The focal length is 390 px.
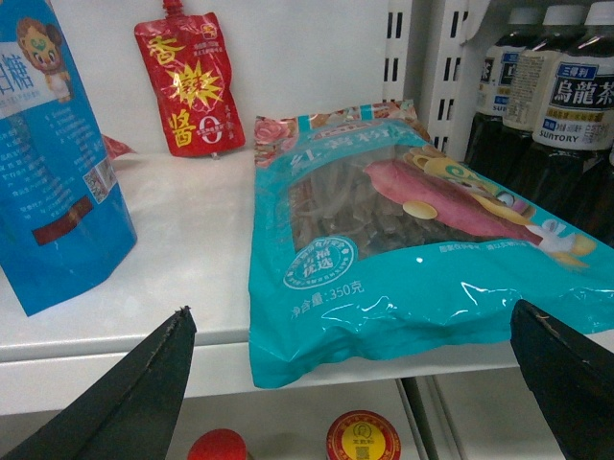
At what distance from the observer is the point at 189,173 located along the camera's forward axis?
418 millimetres

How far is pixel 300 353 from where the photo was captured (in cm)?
16.7

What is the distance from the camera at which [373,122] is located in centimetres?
41.6

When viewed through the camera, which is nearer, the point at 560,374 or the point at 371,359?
the point at 560,374

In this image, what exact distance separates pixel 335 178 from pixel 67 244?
0.596ft

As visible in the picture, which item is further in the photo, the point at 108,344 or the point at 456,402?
the point at 456,402

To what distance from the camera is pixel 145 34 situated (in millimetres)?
414

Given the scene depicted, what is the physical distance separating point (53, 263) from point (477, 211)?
0.253 metres

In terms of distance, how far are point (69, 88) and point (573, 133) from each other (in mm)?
379

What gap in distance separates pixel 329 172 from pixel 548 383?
0.242 m

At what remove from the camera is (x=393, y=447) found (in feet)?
1.134

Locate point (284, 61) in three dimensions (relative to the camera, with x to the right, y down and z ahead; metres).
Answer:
(-0.036, -0.211, 0.452)

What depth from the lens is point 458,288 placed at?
179 millimetres

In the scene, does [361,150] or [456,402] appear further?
[456,402]

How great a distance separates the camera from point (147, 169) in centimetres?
43.2

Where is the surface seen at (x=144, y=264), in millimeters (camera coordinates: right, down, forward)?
(-119, 16, 268)

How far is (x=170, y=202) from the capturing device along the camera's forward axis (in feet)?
1.172
